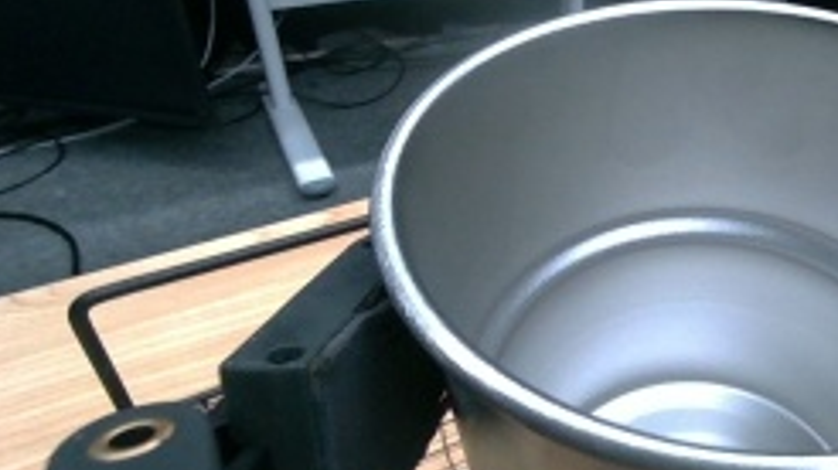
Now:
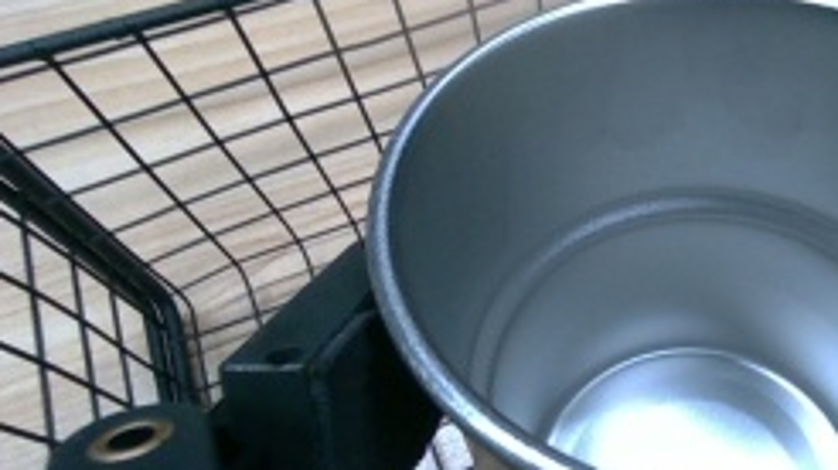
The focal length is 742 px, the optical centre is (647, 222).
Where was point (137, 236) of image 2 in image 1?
out of view
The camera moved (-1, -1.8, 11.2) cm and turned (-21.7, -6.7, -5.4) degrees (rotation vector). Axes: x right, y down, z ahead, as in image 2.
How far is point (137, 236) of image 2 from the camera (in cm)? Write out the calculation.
Match in image 1: out of view, so can't triangulate
Estimated depth ~ 17.6 cm
